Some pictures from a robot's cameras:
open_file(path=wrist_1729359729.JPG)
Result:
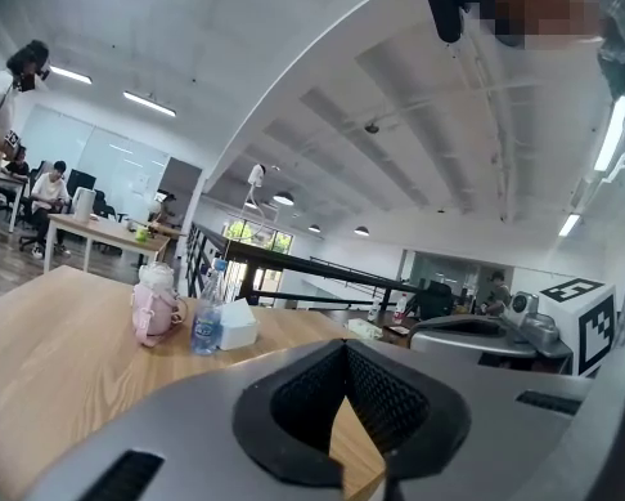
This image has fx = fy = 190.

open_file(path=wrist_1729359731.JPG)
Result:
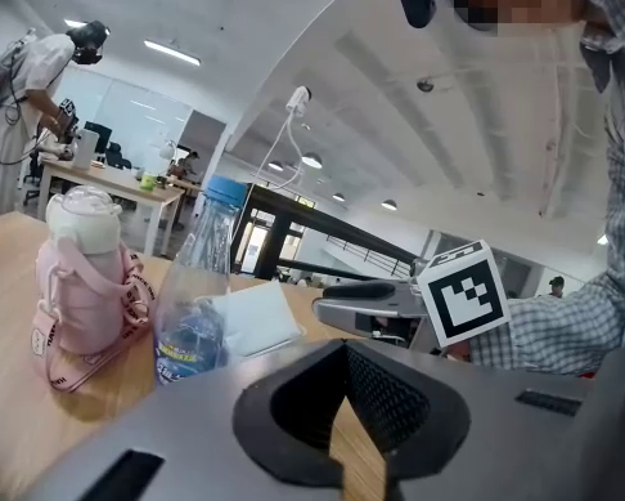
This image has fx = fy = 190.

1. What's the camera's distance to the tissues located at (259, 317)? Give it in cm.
25
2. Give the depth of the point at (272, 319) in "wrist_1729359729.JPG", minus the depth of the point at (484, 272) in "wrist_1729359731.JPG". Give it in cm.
70
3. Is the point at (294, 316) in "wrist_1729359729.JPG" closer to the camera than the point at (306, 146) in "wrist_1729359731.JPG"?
Yes
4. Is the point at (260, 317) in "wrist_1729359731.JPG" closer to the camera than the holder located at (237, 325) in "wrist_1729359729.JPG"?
Yes
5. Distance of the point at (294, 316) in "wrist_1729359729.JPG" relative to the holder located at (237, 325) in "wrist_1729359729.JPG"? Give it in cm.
48
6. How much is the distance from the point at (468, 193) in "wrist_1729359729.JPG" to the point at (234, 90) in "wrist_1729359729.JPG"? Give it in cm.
584
